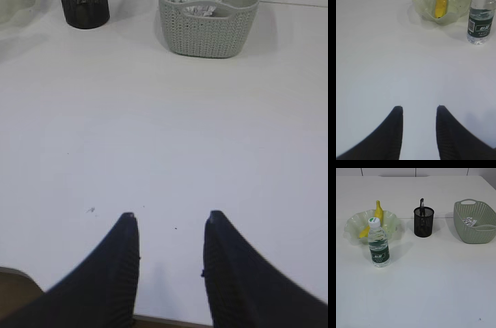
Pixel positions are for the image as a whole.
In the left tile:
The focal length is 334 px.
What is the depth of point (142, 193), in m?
0.383
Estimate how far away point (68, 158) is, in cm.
41.2
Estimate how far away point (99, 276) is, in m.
0.078
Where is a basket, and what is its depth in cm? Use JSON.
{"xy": [209, 30], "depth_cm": 49.5}
